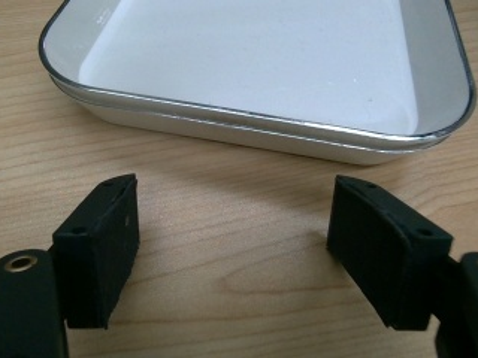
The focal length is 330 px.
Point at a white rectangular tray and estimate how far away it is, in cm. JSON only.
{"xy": [260, 67], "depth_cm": 14.8}
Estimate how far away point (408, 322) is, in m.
0.068
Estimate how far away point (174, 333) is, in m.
0.099
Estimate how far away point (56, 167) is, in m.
0.127
